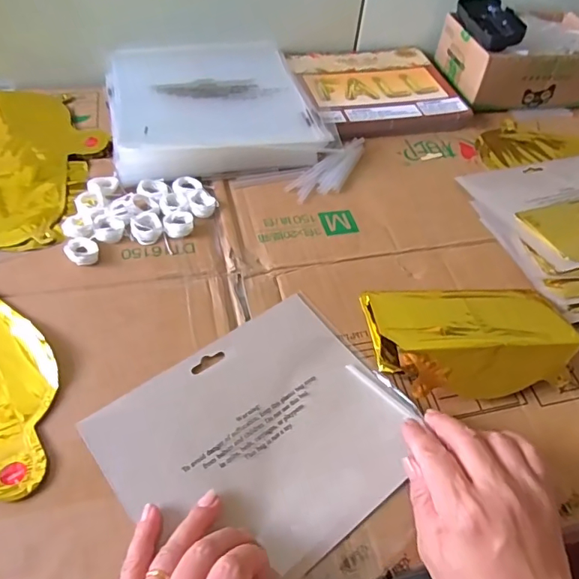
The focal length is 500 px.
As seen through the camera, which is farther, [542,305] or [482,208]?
[482,208]

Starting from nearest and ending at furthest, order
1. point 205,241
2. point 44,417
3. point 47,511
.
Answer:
point 47,511, point 44,417, point 205,241

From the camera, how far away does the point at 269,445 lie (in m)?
0.349

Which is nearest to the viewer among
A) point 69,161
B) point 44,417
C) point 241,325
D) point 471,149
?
point 44,417

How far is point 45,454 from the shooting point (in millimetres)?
331

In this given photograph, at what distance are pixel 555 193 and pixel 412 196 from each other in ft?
0.470

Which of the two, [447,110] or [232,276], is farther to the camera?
[447,110]

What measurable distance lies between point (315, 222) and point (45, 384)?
0.272 metres

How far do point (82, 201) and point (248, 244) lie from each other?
0.164 m

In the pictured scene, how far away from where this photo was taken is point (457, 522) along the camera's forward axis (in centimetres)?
27.1

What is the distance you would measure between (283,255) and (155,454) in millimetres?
205

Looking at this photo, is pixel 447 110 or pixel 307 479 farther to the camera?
pixel 447 110

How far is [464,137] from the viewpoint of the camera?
1.983 feet

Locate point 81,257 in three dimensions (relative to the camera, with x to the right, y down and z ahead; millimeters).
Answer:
(-179, -27, 431)

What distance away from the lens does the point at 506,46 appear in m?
0.594

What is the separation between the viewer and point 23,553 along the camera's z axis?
0.976 ft

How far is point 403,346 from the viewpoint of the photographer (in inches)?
14.26

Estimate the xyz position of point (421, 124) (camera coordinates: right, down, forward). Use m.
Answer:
(0.156, -0.196, 0.593)

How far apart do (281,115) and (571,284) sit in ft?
1.110

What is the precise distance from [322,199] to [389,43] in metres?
0.357

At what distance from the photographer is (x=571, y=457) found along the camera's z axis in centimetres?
36.3

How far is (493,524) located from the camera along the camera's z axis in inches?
10.48

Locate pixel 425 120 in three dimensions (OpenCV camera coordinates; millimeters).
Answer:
(161, -200, 592)
